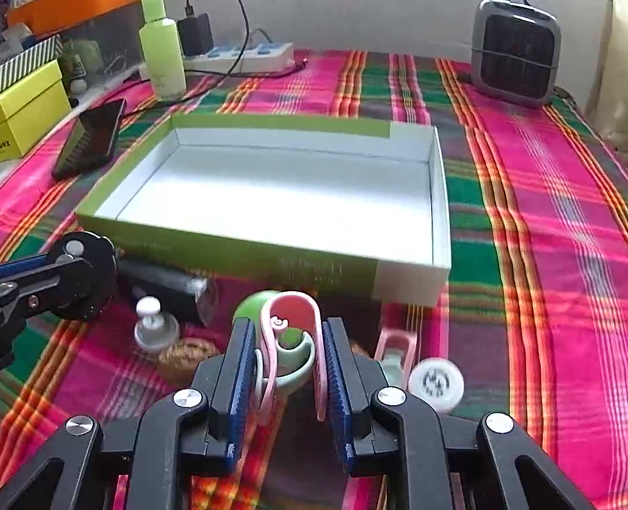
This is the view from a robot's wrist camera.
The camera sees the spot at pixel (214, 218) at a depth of 250mm.
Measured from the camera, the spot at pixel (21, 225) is 262mm away.
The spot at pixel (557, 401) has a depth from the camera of 148mm.
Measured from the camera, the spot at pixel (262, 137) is 301mm away.
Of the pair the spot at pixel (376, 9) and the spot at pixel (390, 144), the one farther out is the spot at pixel (376, 9).
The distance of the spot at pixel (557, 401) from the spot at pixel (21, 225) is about 443mm.
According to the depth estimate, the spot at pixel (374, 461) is 68mm from the camera.
